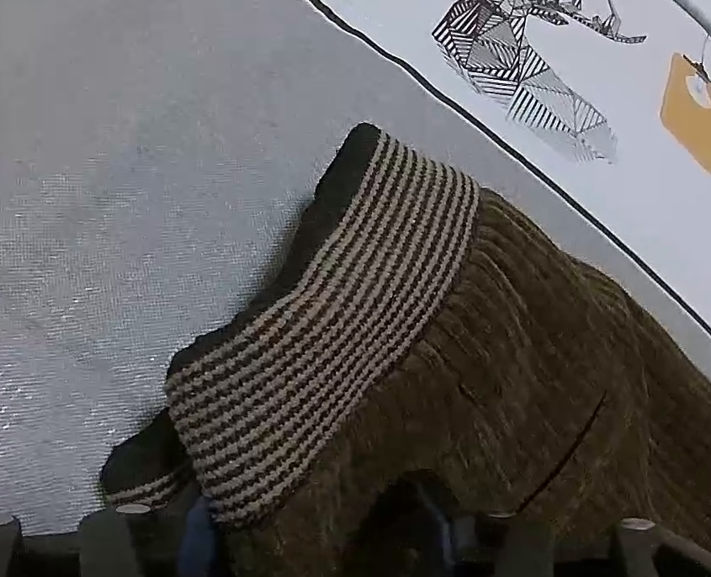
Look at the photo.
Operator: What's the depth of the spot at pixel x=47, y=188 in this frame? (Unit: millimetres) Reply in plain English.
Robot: The z-distance from the camera to the spot at pixel x=47, y=188 is 191mm.
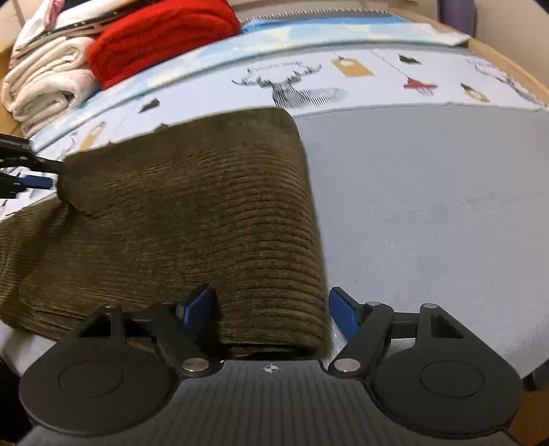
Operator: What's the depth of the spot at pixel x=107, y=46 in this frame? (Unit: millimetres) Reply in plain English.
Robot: The z-distance from the camera to the spot at pixel x=107, y=46 is 581mm.
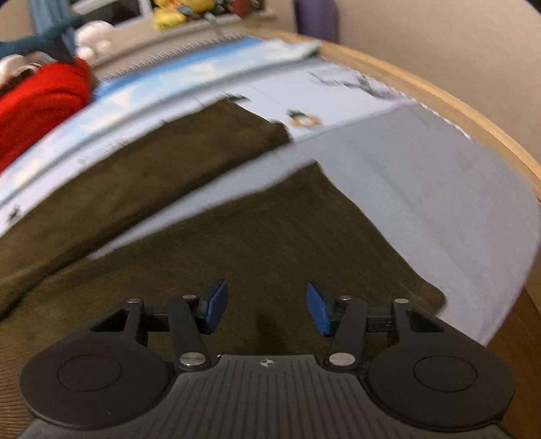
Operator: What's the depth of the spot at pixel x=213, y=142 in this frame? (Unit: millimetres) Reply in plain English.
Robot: The z-distance from the camera to the spot at pixel x=213, y=142 is 385mm.
